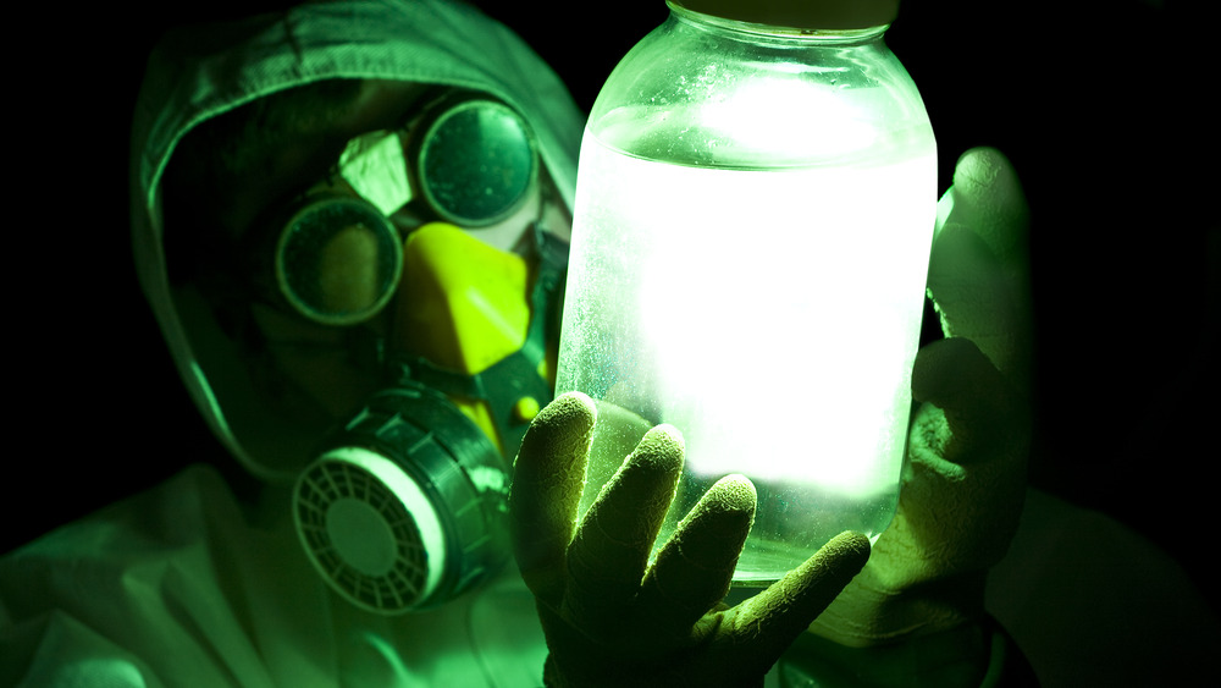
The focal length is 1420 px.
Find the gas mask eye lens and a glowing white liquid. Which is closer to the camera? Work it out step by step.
Gas mask eye lens: at (338, 260), depth ≈ 66.7 cm
Glowing white liquid: at (755, 330), depth ≈ 50.6 cm
Comparison: 50.6 < 66.7
Answer: glowing white liquid
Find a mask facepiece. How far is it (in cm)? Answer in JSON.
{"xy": [436, 429], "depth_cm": 65.0}
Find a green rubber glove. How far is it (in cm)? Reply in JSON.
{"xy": [956, 427], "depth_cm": 54.9}
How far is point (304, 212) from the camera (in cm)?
65.9
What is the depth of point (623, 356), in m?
0.532
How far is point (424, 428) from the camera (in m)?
0.649
